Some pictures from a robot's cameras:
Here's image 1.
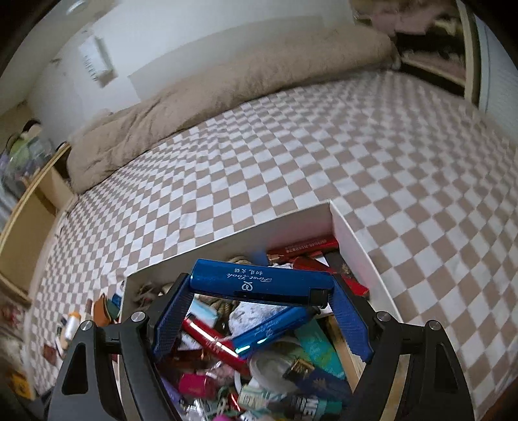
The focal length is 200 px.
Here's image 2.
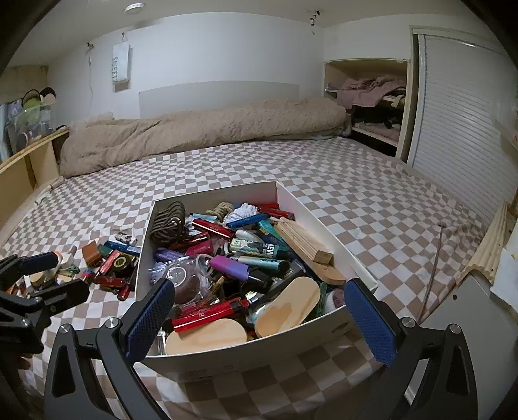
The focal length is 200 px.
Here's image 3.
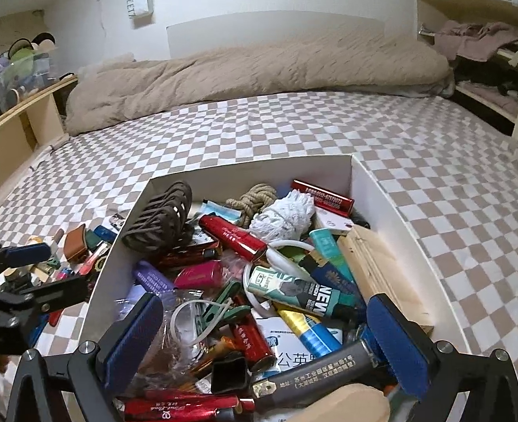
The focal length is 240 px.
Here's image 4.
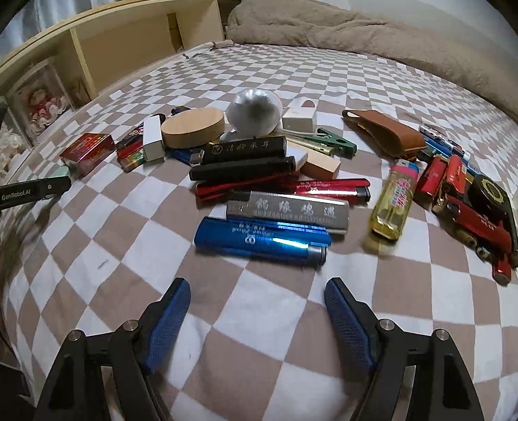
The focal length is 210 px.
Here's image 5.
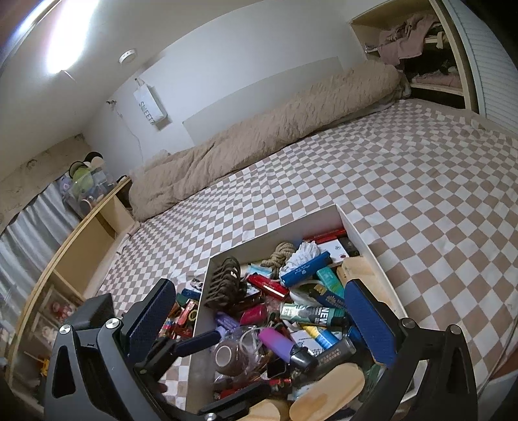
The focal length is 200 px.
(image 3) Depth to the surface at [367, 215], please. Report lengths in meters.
Looks like 0.255 m.
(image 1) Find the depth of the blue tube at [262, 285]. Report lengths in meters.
Maybe 0.102 m.
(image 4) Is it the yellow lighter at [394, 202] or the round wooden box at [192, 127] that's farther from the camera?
The farther one is the round wooden box.
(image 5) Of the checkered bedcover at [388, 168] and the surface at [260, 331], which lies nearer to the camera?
The surface at [260, 331] sits closer.
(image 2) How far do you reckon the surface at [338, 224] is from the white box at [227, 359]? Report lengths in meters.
About 0.406 m apart.
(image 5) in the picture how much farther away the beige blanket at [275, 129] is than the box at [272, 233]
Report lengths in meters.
Something like 0.576 m.
